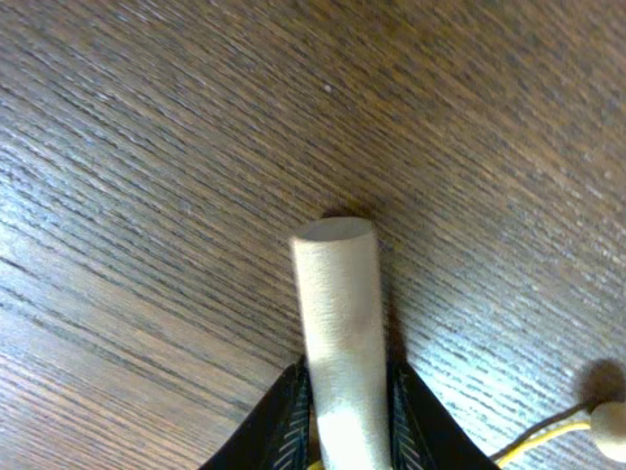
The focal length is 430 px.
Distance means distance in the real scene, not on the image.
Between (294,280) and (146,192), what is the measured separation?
35 millimetres

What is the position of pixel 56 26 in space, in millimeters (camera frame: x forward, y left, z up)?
(81, 46, 38)

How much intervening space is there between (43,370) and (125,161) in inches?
2.29

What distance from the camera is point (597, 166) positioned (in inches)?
3.03

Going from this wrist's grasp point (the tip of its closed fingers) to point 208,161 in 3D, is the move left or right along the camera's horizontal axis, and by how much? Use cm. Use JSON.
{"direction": "left", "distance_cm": 2.9}

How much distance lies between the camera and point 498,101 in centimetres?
7.5

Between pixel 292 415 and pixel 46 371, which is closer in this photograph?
pixel 292 415

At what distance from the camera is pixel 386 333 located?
0.310ft

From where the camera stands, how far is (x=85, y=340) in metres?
0.10

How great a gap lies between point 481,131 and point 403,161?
1.6 cm

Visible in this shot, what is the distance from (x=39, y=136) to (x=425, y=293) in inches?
3.33

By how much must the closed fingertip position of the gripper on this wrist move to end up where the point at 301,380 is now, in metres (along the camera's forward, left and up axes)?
(-0.008, 0.010, 0.004)

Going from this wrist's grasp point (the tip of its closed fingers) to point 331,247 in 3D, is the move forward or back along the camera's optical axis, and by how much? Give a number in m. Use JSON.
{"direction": "back", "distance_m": 0.019}

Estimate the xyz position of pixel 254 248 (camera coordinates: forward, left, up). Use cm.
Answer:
(9.1, 1.2, -0.3)

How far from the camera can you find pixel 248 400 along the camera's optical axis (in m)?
0.10

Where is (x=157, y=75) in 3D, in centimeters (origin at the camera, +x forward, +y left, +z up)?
(8.2, 2.9, 3.0)

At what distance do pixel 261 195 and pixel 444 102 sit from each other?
40 millimetres

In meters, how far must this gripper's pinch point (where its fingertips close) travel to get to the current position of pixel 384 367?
0.01

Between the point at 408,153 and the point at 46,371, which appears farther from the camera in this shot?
the point at 46,371

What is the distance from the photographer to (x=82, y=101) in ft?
0.28

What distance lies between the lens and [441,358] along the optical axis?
95mm

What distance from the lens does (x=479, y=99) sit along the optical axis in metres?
0.08

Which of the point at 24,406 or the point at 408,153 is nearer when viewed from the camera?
the point at 408,153

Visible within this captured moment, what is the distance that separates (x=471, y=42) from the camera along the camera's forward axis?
7.3cm

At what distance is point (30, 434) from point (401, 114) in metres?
0.12
